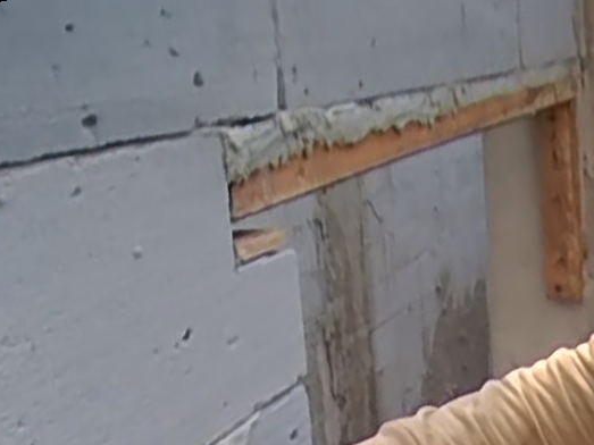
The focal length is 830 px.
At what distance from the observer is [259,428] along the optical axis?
0.58m

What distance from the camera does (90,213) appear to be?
0.43 m

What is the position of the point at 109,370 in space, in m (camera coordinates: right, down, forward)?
(-0.102, 0.081, 0.451)

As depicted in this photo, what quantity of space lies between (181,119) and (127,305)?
0.12m

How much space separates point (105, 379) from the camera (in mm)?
448

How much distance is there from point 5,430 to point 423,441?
0.735 ft

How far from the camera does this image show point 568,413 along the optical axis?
477mm

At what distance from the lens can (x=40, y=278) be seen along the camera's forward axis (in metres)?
0.40

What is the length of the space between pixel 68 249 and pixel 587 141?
111.2 centimetres

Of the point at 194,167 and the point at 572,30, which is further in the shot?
the point at 572,30

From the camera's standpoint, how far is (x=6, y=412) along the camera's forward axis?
15.42 inches

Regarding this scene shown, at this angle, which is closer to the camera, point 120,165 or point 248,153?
point 120,165

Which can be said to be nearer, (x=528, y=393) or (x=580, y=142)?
(x=528, y=393)

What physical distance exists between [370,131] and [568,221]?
0.76 m

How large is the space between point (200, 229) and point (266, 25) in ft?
0.51

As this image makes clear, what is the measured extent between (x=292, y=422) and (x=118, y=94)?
0.29 meters

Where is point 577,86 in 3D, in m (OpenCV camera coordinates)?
(0.440, -0.213, 1.327)

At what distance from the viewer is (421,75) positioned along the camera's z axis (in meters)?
0.80

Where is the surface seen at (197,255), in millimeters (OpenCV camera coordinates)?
(-62, 21, 512)

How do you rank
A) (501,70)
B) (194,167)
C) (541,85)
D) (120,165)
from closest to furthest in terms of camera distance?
(120,165) → (194,167) → (501,70) → (541,85)

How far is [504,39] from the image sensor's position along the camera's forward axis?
101.3 centimetres

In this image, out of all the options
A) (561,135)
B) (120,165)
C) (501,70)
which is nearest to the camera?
(120,165)

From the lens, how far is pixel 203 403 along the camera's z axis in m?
0.52
